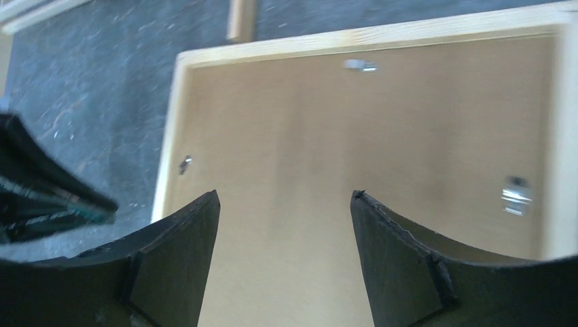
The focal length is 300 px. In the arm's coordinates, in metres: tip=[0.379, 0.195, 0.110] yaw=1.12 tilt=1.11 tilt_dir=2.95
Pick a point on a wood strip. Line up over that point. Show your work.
Wood strip: at (237, 30)
Spot straight below the gripper: (341, 203)
Error right in the image ≈ -0.090 m
Error up in the image ≈ 0.164 m
Image right, in the arm's axes = (cos(yaw), sin(yaw)) = (cos(1.12), sin(1.12)) = (0.436, 0.900)
Image up, in the arm's axes = (-sin(yaw), cos(yaw)) = (-0.900, 0.436)
Move = error right × image right + error up × image up = -0.090 × (0.436, 0.900) + 0.164 × (-0.900, 0.436) = (-0.187, -0.009) m
New position = tip + move = (0.379, 0.195) + (-0.187, -0.009) = (0.192, 0.186) m
Length of the move = √((-0.187)² + (-0.009)²) = 0.187 m
Lined up before the move (within 0.02 m)? 0.187 ≥ 0.02, so no
